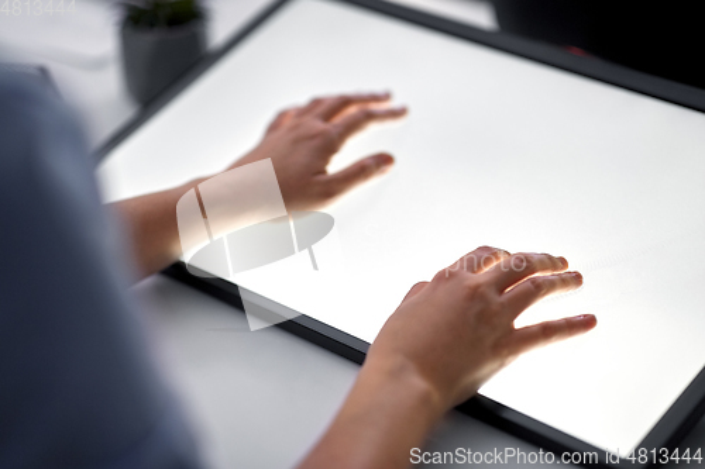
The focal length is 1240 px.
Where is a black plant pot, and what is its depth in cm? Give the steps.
Pixel: (160, 55)
Opposite edges: (126, 78), (205, 26)
Apparent size = sqrt((205 - 126)**2 + (78 - 26)**2) = 95 px
Real size ~ 10.0 cm
Distance = focal length * real size / apparent size = 1240 * 10.0 / 95 = 130.5 cm
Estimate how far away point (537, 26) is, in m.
1.244
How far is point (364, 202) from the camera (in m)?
1.039
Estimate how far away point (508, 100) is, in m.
1.093
